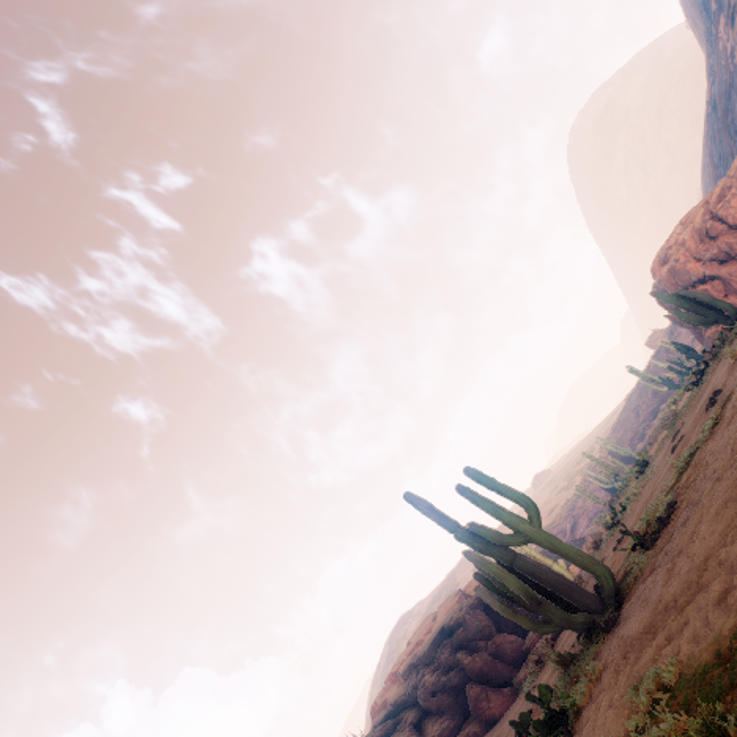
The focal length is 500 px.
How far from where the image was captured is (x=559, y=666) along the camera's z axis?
787 cm

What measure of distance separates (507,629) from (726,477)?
599 inches

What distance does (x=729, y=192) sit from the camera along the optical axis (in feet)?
83.3

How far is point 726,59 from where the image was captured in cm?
5553

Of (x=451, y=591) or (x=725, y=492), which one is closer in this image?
(x=725, y=492)

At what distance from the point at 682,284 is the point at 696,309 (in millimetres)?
10397

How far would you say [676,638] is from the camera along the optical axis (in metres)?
3.81

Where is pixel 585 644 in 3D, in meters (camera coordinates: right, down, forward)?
(3.37, 4.33, 7.58)

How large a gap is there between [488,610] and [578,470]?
6490cm

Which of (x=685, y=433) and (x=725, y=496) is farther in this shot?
(x=685, y=433)

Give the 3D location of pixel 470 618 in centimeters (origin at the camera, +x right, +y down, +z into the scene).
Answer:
(380, 937, 1808)

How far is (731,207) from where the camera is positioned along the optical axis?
82.7 ft

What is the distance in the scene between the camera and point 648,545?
8193 millimetres

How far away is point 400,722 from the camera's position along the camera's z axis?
18.2m

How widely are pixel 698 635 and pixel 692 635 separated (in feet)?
0.48

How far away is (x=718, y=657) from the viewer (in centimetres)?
279

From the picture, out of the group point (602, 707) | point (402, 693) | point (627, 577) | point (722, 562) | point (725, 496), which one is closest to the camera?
point (722, 562)

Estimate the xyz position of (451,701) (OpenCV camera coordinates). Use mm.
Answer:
(2962, 11872, 16870)

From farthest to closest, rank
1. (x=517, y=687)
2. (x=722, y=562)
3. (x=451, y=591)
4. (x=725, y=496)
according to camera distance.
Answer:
(x=451, y=591) > (x=517, y=687) > (x=725, y=496) > (x=722, y=562)

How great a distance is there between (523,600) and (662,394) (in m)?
65.8

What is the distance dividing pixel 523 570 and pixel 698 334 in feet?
86.6

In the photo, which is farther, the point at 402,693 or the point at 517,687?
the point at 402,693

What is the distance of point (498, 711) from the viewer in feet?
49.6
